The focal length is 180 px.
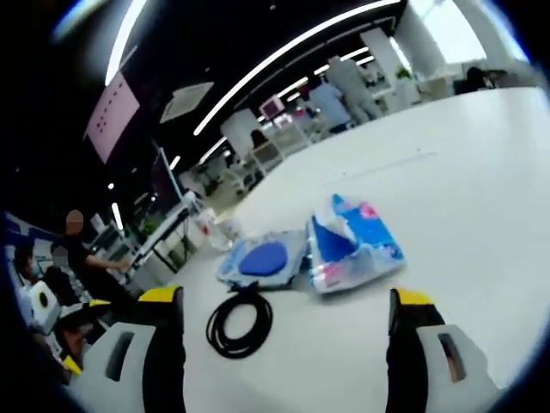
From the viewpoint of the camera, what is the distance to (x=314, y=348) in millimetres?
141

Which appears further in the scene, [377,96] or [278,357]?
[377,96]

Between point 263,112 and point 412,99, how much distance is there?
292.6 centimetres

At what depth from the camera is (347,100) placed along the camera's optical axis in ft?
6.763

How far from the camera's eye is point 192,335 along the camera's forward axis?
23.3cm

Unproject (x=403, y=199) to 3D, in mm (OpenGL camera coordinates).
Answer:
(188, 18, -243)

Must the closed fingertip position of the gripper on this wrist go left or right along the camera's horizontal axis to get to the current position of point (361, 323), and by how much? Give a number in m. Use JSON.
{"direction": "right", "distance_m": 0.062}

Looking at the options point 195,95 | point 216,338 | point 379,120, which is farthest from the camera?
point 195,95

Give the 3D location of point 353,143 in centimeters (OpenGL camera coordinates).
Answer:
(26.6, 25.6, -62.9)

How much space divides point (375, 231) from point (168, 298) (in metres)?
0.228

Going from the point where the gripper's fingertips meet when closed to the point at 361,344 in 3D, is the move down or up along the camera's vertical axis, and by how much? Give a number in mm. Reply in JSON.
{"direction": "down", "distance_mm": 64}

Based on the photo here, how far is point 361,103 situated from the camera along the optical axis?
2.017m

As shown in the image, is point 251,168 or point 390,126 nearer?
point 390,126

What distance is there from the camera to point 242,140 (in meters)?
4.906

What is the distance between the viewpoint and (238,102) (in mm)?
4945

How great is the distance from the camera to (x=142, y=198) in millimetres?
3899

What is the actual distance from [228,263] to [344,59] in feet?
8.901

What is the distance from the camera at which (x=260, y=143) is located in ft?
9.159

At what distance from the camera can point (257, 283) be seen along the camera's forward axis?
9.90 inches

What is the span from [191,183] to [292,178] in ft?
16.463

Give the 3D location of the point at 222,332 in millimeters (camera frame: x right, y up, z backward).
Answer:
(-86, -171, -203)

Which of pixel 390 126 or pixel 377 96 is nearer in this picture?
pixel 390 126

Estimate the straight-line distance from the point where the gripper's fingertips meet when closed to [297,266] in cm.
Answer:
9.7

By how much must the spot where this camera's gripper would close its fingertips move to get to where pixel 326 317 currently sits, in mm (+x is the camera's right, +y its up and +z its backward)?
(34, -58, -38)

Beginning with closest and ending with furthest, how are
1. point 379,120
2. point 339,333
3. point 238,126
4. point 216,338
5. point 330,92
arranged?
point 339,333 → point 216,338 → point 379,120 → point 330,92 → point 238,126

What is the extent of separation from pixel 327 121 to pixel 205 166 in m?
3.914

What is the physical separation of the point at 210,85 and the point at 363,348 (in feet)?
12.646
